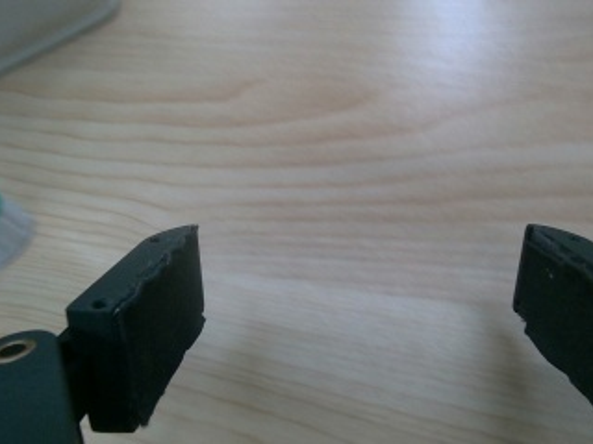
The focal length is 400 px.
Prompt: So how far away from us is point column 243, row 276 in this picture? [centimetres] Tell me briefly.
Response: Relative to the camera, point column 243, row 276 sits at a depth of 12.5 cm.

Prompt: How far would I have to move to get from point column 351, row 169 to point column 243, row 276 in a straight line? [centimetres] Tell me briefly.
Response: Between point column 351, row 169 and point column 243, row 276, the distance is 5.2 cm.

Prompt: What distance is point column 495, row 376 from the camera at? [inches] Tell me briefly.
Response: The camera is separated from point column 495, row 376 by 3.9 in.

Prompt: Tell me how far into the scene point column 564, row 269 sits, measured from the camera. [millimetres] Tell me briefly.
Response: From where the picture was taken, point column 564, row 269 is about 72 mm away.

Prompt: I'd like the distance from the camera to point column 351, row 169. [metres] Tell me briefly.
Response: From where the picture was taken, point column 351, row 169 is about 0.139 m away.

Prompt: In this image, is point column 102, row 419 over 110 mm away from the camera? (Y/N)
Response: N

